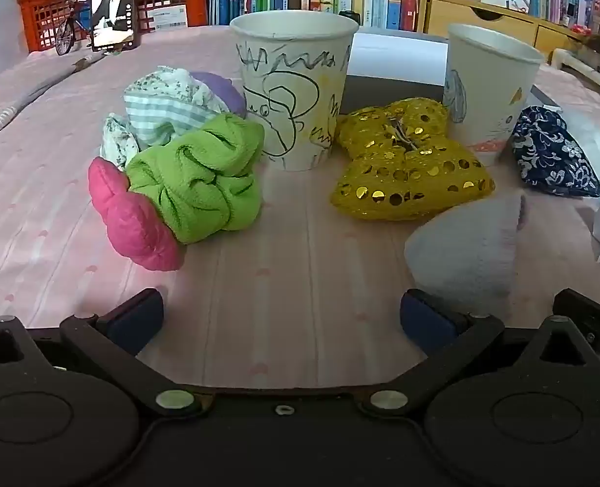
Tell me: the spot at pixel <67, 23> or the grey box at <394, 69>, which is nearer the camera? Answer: the grey box at <394, 69>
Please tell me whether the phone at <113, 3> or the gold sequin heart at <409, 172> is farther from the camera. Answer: the phone
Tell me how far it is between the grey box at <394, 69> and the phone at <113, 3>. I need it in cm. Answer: 42.9 centimetres
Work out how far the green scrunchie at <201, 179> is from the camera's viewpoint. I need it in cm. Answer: 15.3 centimetres
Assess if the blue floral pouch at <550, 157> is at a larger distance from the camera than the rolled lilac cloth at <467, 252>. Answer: yes
